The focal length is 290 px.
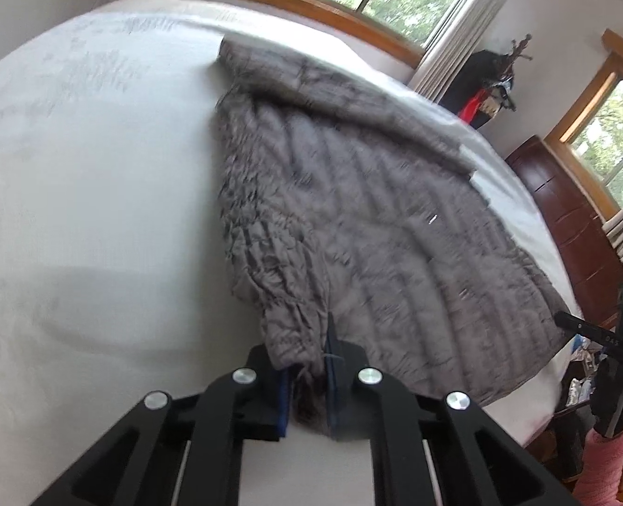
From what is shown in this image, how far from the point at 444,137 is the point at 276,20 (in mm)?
882

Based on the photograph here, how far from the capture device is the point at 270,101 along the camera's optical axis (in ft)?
0.921

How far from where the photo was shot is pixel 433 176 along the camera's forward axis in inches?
13.25

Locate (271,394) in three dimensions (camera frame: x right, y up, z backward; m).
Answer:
(-0.011, -0.040, -0.074)

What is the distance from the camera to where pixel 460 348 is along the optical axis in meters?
0.164

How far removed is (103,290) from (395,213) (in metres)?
0.221

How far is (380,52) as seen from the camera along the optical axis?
5.680ft

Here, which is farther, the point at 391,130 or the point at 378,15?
the point at 378,15

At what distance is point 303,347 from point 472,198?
1.235 ft

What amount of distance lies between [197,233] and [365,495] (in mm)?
179

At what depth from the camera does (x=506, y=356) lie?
0.186 meters

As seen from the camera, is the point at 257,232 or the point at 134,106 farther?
the point at 134,106

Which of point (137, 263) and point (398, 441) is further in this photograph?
point (137, 263)

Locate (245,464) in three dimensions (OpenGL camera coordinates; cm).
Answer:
(-2.9, -9.4, -10.1)

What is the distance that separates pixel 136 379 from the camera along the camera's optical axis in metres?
0.104

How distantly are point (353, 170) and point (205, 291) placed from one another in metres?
0.172

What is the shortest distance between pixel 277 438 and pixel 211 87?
0.346 metres

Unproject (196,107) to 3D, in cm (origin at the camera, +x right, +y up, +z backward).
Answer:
(-11.6, 14.7, -24.7)

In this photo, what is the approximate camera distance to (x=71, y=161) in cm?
14.9

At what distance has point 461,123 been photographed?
632 millimetres

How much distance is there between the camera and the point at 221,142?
22.3 centimetres

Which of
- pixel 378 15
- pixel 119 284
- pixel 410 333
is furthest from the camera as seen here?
pixel 378 15

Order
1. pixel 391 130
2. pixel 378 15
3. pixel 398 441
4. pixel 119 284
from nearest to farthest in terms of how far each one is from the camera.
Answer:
1. pixel 398 441
2. pixel 119 284
3. pixel 391 130
4. pixel 378 15
